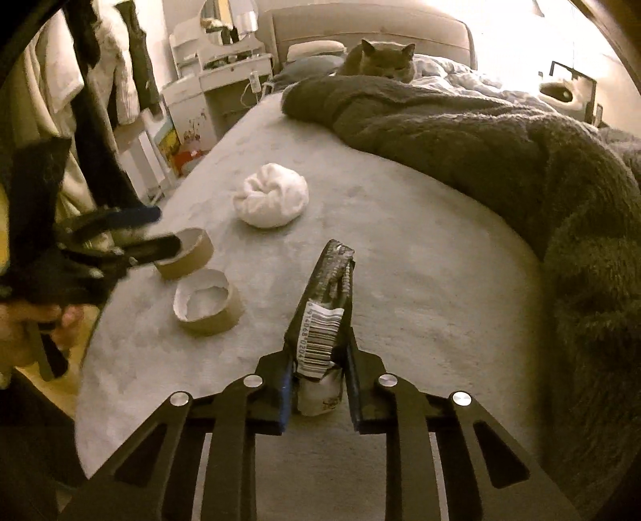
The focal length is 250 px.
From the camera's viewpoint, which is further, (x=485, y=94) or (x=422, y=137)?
(x=485, y=94)

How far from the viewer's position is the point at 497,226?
18.2cm

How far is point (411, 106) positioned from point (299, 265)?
1.051 feet

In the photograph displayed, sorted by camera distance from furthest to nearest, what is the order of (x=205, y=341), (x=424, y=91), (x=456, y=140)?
(x=424, y=91), (x=456, y=140), (x=205, y=341)

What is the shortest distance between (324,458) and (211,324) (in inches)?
4.08

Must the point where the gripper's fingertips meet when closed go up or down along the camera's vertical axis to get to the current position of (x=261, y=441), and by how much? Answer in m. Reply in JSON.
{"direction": "down", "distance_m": 0.053}

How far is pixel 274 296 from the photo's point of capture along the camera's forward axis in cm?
16.7

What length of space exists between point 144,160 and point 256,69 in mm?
885

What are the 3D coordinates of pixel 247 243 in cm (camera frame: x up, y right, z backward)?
(2.3, -6.3, -20.8)

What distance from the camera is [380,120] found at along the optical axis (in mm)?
283

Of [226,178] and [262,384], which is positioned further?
[226,178]

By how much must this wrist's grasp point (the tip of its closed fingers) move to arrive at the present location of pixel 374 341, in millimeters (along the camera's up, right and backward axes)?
(-5, 31, -8)

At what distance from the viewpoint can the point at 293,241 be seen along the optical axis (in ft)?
0.666

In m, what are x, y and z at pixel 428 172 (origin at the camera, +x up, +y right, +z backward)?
(0.109, 0.121, -0.243)

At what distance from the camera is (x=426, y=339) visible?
0.133 meters

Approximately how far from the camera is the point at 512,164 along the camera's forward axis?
15.2cm

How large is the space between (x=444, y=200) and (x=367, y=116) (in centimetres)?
18.6

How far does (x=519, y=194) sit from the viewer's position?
0.508 ft

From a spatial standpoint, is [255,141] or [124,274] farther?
[255,141]

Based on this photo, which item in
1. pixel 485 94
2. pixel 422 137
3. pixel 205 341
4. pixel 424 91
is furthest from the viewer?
pixel 485 94

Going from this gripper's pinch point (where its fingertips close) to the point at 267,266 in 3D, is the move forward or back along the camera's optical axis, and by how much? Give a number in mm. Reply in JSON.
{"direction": "forward", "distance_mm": 58}

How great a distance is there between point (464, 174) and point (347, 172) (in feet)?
0.437

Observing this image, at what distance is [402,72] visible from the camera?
32.5 centimetres

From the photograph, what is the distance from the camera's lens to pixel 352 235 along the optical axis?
0.199m

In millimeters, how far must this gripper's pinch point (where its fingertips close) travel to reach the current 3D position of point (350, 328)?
27

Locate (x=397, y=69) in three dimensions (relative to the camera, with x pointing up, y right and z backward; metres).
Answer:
(0.364, 0.140, -0.321)

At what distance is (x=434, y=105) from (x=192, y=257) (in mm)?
388
